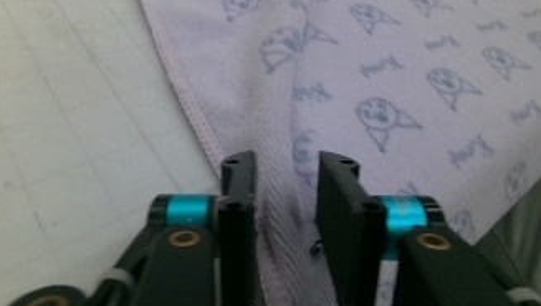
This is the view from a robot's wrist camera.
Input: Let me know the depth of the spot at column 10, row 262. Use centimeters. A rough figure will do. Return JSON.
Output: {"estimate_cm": 9}
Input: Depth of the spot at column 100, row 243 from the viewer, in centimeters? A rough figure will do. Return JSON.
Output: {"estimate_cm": 10}
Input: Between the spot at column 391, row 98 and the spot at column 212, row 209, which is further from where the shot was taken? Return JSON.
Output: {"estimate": "spot at column 391, row 98"}
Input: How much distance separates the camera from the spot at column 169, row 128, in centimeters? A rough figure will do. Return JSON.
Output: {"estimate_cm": 13}
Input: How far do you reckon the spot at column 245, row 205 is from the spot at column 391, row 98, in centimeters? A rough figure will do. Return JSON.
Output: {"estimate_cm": 12}
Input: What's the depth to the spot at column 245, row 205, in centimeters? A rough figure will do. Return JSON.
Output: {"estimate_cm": 7}
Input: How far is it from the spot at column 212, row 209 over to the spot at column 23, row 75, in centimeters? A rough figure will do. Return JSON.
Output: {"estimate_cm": 10}
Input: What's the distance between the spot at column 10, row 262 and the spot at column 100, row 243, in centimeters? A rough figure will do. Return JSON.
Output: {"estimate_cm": 2}
